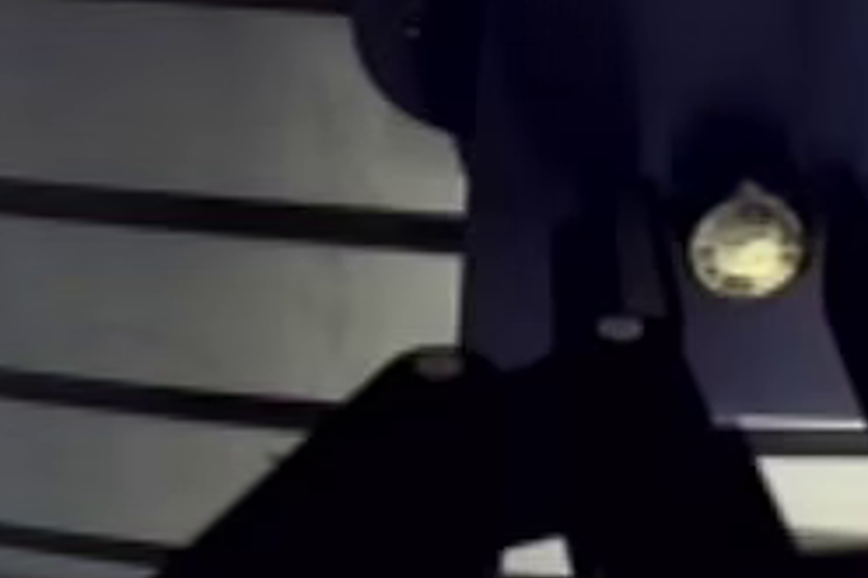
Estimate how far from the lens the bolt is.
=> around 17.6 centimetres
The blue block — depth?
=> around 17.2 centimetres
The bolt — how wide is it in reality?
=> around 1.6 centimetres
Compute the norm of the vector from the bolt seen at x=750, y=243 to the blue block seen at x=733, y=26.
=> around 2.9 centimetres
